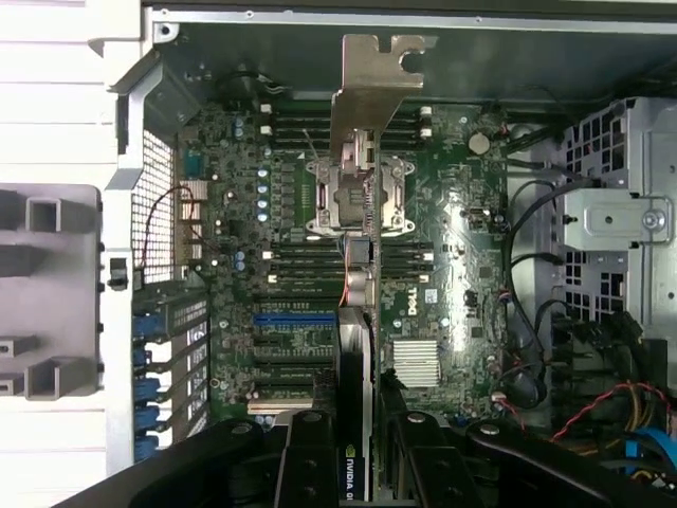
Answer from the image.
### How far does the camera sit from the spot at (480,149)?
15.7 inches

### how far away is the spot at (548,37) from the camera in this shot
10.4 inches

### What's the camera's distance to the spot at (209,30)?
10.0 inches

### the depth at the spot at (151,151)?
11.5 inches

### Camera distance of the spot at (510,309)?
16.1 inches

